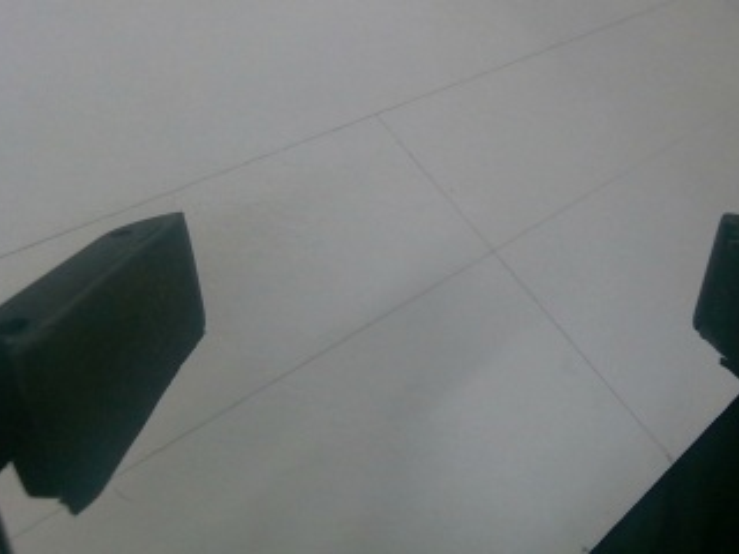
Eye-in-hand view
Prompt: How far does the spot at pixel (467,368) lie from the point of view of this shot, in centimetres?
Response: 19.0 centimetres

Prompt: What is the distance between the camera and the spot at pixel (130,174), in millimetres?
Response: 218 millimetres

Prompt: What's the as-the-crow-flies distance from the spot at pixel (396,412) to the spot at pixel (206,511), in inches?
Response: 2.7 inches

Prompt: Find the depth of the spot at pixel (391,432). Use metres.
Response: 0.175 metres

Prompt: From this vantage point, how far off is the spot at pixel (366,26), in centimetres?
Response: 28.3 centimetres

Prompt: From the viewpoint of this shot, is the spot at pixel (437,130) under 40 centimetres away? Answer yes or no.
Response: yes

